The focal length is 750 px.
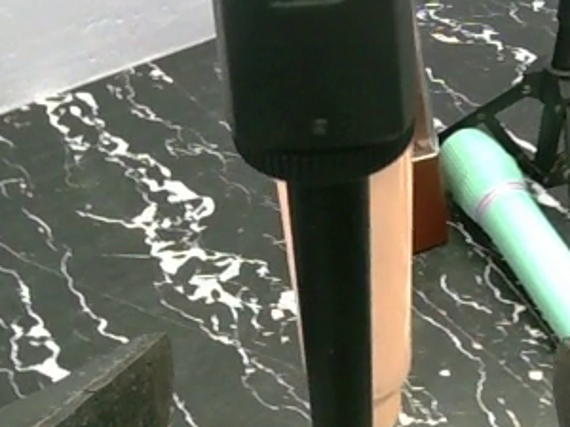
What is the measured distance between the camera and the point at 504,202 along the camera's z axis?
44.0 cm

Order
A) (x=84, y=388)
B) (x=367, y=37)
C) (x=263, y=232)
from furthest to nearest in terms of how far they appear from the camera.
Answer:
(x=263, y=232), (x=84, y=388), (x=367, y=37)

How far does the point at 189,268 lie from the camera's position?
472 mm

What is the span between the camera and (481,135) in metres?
0.482

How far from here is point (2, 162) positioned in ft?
1.888

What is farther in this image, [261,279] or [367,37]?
[261,279]

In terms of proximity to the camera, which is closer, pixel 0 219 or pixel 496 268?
pixel 496 268

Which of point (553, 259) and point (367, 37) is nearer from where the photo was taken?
point (367, 37)

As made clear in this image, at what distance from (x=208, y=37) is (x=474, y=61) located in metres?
0.243

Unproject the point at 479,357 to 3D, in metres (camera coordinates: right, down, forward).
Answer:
(0.107, 0.079, 0.396)

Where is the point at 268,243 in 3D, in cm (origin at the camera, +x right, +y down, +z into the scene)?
(-0.9, 2.0, 48.3)

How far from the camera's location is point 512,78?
61.3 cm

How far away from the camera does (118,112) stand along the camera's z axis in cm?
61.6

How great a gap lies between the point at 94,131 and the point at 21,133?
5.6cm

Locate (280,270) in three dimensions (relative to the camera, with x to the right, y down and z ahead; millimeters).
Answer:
(-2, 36, 463)

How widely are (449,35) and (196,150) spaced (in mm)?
269

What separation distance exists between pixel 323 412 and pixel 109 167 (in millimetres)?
469

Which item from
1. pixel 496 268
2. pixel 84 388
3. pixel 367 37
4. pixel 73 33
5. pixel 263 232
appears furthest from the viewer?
pixel 73 33

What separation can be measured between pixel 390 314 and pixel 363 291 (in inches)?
3.85

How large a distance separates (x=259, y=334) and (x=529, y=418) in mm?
155

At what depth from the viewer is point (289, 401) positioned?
38.7cm

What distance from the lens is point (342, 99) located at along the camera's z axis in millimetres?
72

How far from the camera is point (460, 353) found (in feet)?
1.311
